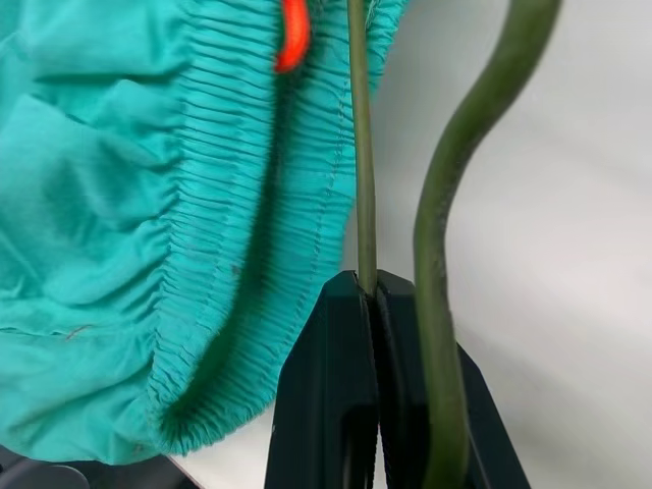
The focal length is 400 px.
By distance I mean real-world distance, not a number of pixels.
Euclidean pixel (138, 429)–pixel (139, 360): 2.2 cm
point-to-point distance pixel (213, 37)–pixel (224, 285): 5.4 cm
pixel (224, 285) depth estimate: 9.5 cm
